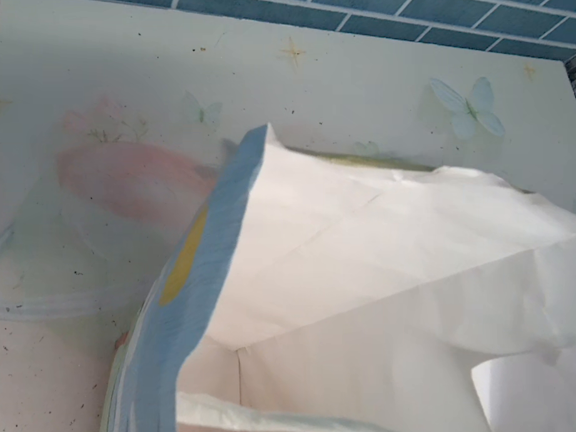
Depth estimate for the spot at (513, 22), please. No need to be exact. 28 inches
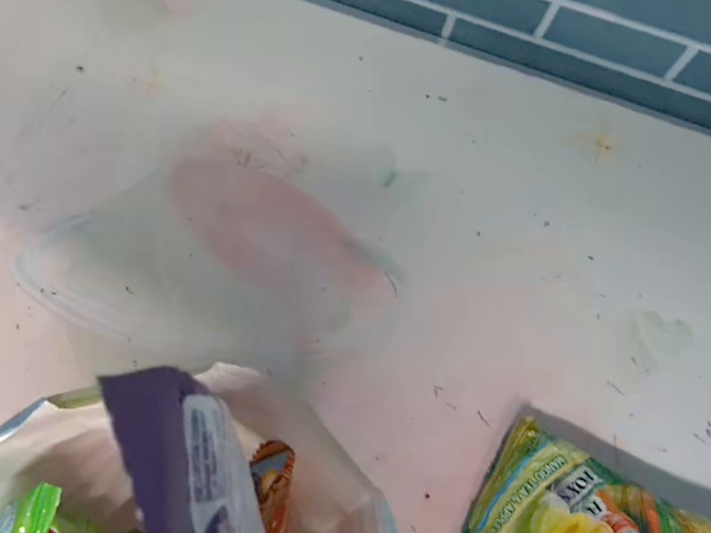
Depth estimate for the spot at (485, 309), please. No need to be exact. 21 inches
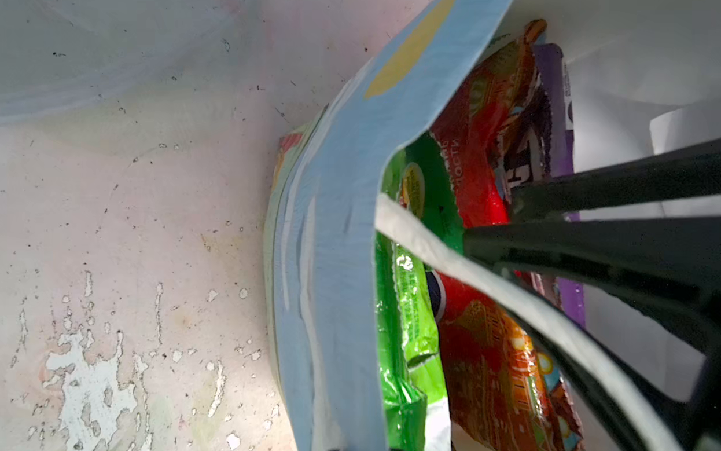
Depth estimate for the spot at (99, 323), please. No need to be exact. 11 inches
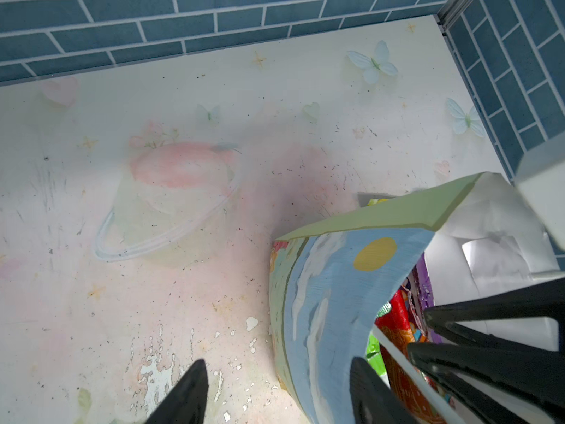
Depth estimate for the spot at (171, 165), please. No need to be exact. 16 inches
